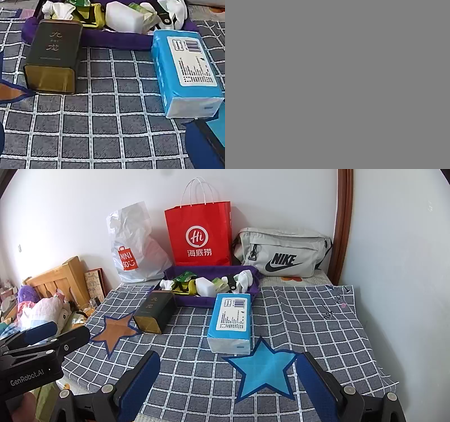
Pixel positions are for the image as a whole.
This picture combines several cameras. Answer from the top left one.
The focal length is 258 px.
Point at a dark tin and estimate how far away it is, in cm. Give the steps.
Position in the image: (53, 57)
Endpoints: (28, 53), (78, 59)
Span in the image = √((78 − 28)² + (59 − 53)²) = 50 px
Real span ≈ 7.8 cm
Distance = focal length × real span ÷ span in the image = 258 × 7.8 ÷ 50 = 40.2 cm
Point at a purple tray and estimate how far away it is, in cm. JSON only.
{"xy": [127, 40], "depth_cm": 48.4}
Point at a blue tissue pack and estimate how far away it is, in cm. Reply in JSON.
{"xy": [185, 74], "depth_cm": 38.0}
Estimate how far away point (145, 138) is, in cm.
35.5
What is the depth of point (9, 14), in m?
0.568
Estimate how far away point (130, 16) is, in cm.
49.1
